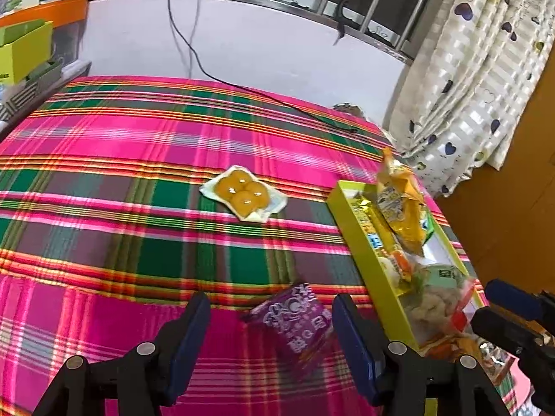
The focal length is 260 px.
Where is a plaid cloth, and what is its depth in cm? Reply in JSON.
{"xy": [90, 229], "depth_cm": 19.0}
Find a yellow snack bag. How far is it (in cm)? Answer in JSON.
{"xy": [399, 196], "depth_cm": 24.4}
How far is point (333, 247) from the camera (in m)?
0.261
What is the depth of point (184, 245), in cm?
21.3
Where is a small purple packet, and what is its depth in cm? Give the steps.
Location: (299, 322)
Opposite edges: (275, 346), (322, 304)
Apparent span = sqrt((322 - 275)**2 + (346 - 304)**2) = 63 px
Real span ~ 4.3 cm
Distance from the camera = focal length * real span / apparent span = 260 * 4.3 / 63 = 17.7 cm
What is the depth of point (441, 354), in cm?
16.4
